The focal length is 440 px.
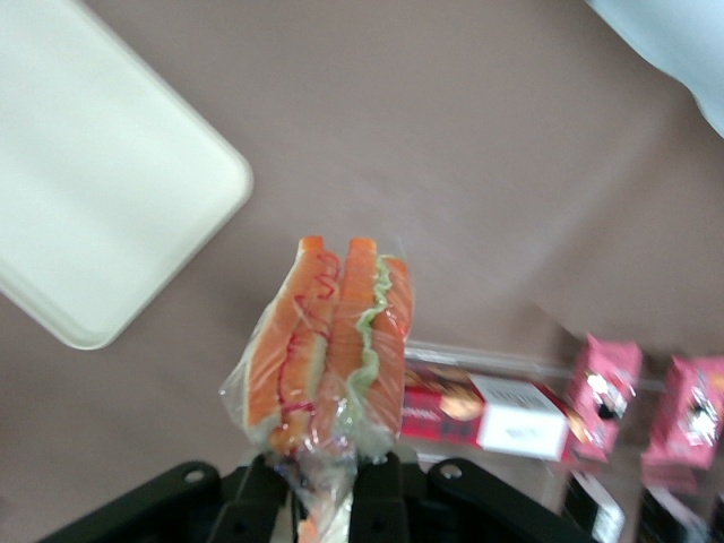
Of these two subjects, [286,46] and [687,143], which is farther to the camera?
[687,143]

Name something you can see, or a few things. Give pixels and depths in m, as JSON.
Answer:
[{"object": "sandwich", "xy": [327, 339], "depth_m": 0.133}]

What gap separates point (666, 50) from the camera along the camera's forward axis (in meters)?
0.44

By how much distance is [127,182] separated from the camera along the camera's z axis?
0.45m

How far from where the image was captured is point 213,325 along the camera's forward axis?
46.9 cm

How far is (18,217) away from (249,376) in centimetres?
46.4

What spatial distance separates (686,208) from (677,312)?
120 mm

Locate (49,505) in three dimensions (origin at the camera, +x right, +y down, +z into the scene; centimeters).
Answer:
(-34.8, 25.5, 47.4)

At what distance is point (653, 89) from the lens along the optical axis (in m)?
0.48

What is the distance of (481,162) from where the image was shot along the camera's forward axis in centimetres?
47.2

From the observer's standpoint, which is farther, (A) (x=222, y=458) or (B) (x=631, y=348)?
(A) (x=222, y=458)

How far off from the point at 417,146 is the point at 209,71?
0.23m

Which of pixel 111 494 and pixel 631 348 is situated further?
pixel 111 494

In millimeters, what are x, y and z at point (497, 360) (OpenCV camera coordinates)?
(147, 100, 491)

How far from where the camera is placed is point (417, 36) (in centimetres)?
45.5

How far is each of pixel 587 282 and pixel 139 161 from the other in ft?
1.65

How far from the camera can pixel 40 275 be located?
450 millimetres

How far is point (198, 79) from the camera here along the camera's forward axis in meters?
0.45
